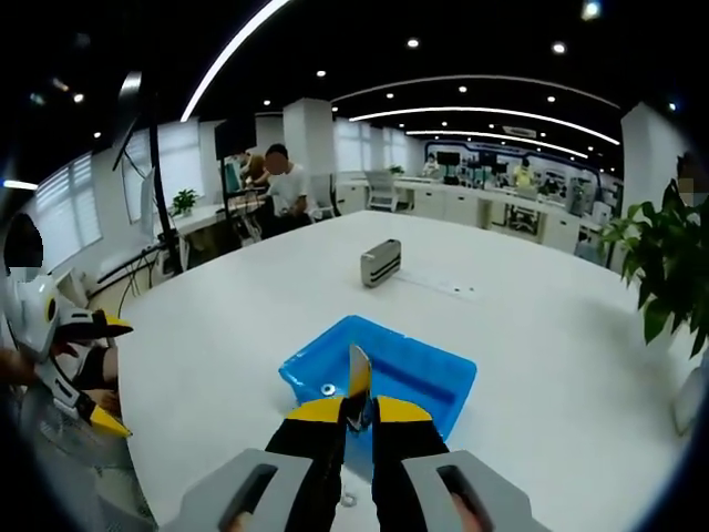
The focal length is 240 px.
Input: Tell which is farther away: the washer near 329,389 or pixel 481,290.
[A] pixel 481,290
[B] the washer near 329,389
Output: [A] pixel 481,290
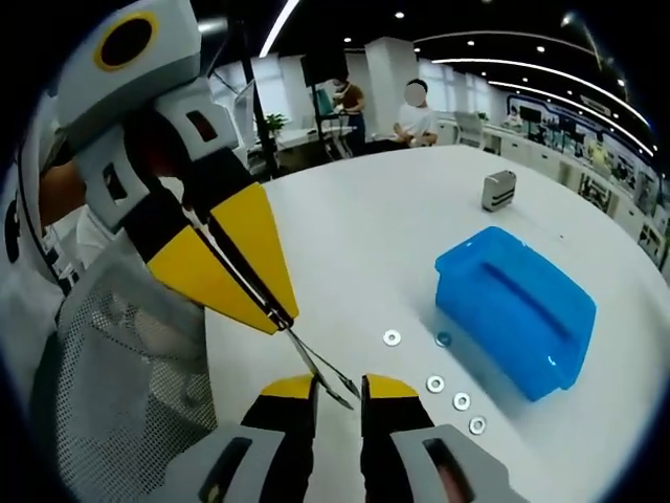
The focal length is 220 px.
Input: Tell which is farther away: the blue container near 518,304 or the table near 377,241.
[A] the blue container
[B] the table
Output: [B] the table
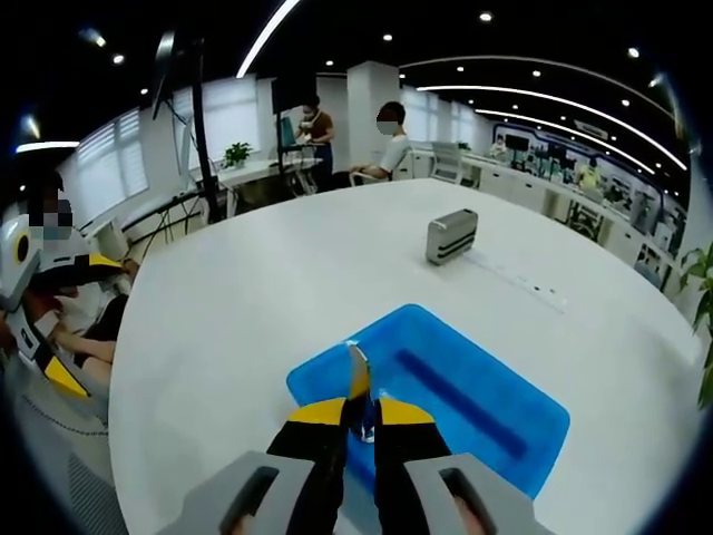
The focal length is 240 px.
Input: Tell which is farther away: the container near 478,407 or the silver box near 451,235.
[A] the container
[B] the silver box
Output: [B] the silver box
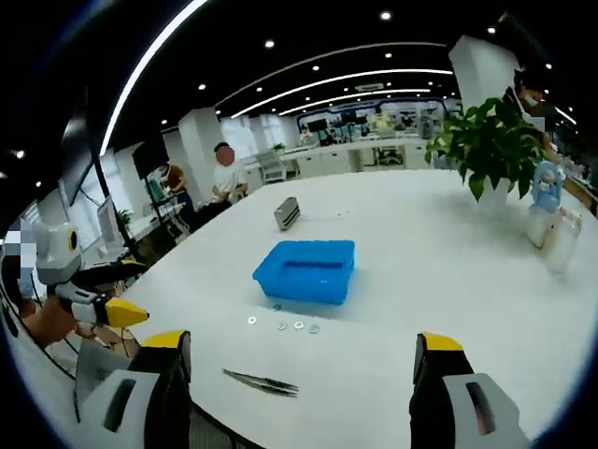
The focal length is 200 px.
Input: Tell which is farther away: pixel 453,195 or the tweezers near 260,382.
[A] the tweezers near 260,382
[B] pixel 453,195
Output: [B] pixel 453,195
